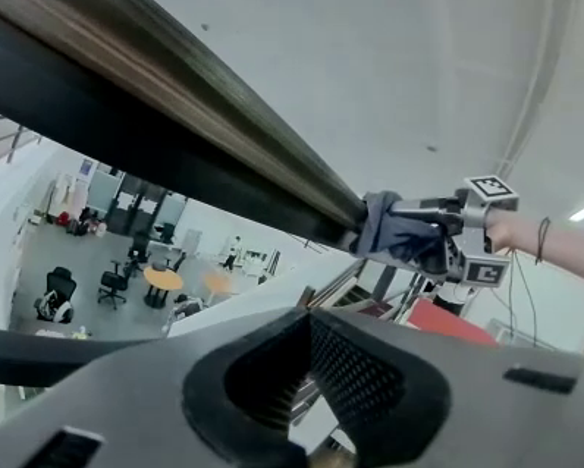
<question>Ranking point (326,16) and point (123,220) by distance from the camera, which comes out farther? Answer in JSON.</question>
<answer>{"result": "point (123,220)"}</answer>
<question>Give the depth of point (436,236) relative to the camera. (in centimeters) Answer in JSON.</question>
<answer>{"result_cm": 32.2}</answer>
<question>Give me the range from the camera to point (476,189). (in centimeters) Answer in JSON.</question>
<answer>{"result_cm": 28.9}</answer>
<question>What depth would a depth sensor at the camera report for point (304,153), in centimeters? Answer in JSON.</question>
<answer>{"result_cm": 20.2}</answer>
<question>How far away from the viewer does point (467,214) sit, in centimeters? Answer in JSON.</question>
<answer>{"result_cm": 28.1}</answer>
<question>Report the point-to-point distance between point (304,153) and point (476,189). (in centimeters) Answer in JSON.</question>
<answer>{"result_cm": 30.2}</answer>
